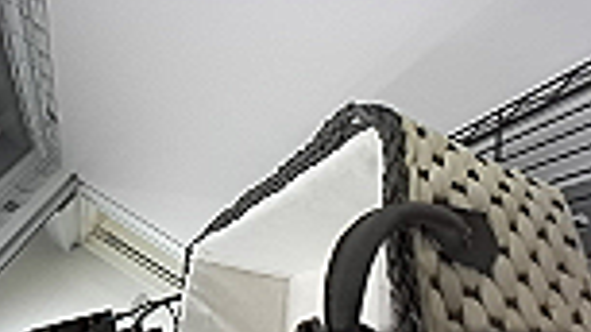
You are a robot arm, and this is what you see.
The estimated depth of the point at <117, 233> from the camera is 241.0 cm.
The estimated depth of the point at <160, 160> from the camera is 104.0 cm.
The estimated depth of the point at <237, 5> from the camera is 57.1 cm.
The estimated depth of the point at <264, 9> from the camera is 55.8 cm.
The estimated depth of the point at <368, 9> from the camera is 49.8 cm.
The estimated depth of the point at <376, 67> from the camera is 55.4 cm.
